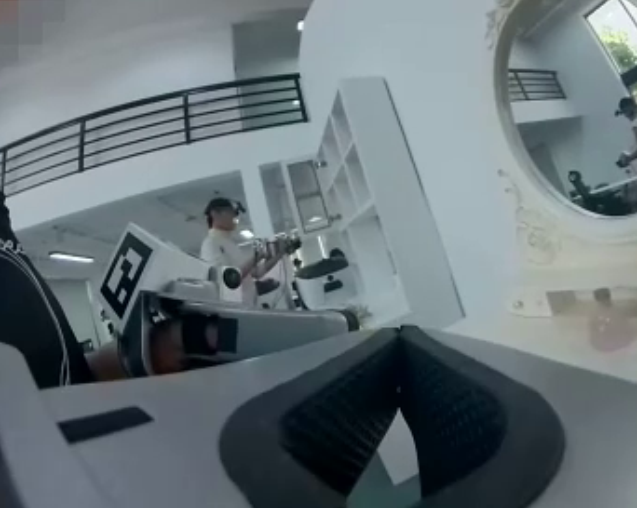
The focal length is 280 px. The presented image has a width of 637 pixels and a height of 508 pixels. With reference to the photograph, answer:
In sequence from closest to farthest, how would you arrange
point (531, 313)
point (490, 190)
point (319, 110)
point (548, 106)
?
point (548, 106)
point (531, 313)
point (490, 190)
point (319, 110)

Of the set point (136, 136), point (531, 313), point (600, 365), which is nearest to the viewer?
point (600, 365)

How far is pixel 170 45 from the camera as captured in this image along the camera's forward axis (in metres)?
3.60

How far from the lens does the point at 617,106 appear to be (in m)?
0.31

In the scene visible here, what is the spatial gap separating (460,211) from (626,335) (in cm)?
75.5

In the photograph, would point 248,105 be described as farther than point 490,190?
Yes

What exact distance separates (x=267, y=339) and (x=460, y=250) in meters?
1.10

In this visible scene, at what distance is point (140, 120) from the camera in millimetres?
3362

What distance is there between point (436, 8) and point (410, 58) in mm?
278

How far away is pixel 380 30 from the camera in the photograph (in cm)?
111.1

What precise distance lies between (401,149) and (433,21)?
600 mm

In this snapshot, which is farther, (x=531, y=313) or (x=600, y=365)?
(x=531, y=313)

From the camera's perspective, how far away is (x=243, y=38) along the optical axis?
3.71m

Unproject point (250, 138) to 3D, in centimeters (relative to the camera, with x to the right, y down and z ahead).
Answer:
(-85.4, -132.3, 322.3)

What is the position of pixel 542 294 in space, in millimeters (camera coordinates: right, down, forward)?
(529, 128, 554)

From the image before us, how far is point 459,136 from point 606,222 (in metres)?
0.59

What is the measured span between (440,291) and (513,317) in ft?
1.75

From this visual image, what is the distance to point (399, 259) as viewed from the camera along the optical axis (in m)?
1.20

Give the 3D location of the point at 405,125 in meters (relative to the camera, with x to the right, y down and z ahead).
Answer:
(0.398, -0.612, 1.203)

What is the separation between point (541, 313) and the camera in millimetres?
571

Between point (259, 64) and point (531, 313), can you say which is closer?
point (531, 313)

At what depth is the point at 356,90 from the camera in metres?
1.23

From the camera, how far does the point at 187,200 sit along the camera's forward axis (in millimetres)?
3772
